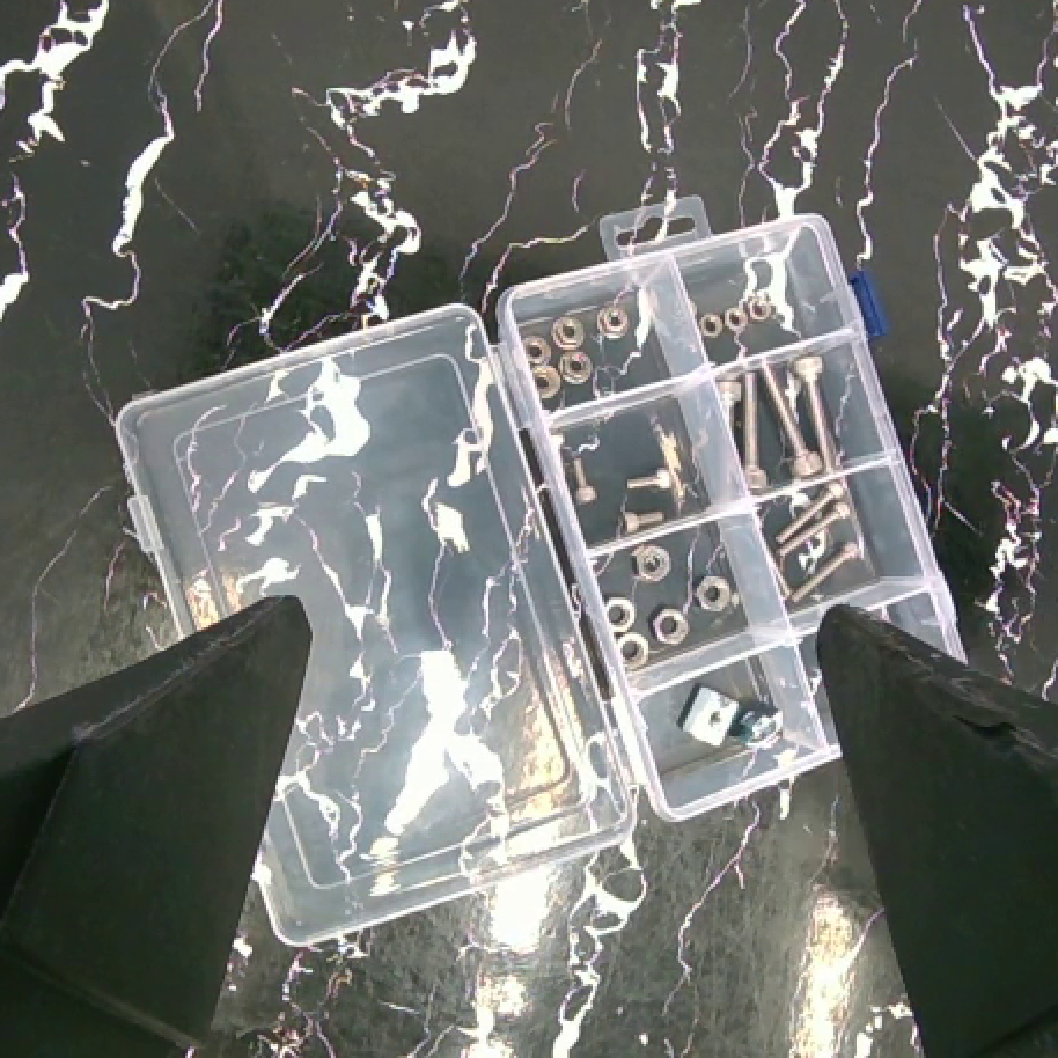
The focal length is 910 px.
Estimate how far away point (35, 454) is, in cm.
32.0
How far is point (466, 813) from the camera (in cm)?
34.1
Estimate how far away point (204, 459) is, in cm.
33.0
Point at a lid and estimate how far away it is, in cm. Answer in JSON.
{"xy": [348, 473], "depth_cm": 34.1}
